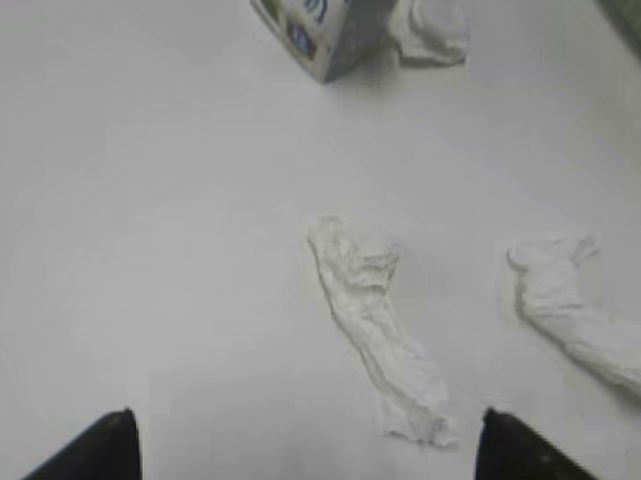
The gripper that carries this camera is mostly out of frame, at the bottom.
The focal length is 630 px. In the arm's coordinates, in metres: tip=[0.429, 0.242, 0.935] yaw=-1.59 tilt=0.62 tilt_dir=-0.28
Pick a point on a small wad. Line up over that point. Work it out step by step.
Small wad: at (430, 29)
Where the gripper would land: (232, 454)
Error right in the picture ≈ 0.094 m
Error up in the picture ≈ 0.218 m
Picture right, in the arm's axes = (cos(yaw), sin(yaw)) = (cos(-1.59), sin(-1.59)) = (-0.019, -1.000)
Picture up, in the arm's axes = (-sin(yaw), cos(yaw)) = (1.000, -0.019)
Move = error right * picture right + error up * picture up = 0.094 * (-0.019, -1.000) + 0.218 * (1.000, -0.019) = (0.216, -0.098) m
Goal = tip + move = (0.429, 0.242) + (0.216, -0.098) = (0.645, 0.144) m
Distance to move = sqrt(0.216^2 + (-0.098)^2) = 0.237 m
Lined up to begin with (within 0.02 m)? 0.237 >= 0.02, so no
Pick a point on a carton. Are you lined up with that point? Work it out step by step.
Carton: at (315, 29)
Where the gripper would land: (232, 454)
Error right in the picture ≈ 0.029 m
Error up in the picture ≈ 0.199 m
Picture right, in the arm's axes = (cos(yaw), sin(yaw)) = (cos(-1.59), sin(-1.59)) = (-0.019, -1.000)
Picture up, in the arm's axes = (-sin(yaw), cos(yaw)) = (1.000, -0.019)
Move = error right * picture right + error up * picture up = 0.029 * (-0.019, -1.000) + 0.199 * (1.000, -0.019) = (0.198, -0.033) m
Goal = tip + move = (0.429, 0.242) + (0.198, -0.033) = (0.627, 0.209) m
Distance to move = sqrt(0.198^2 + (-0.033)^2) = 0.201 m
Lined up (within 0.02 m)? 0.201 >= 0.02, so no
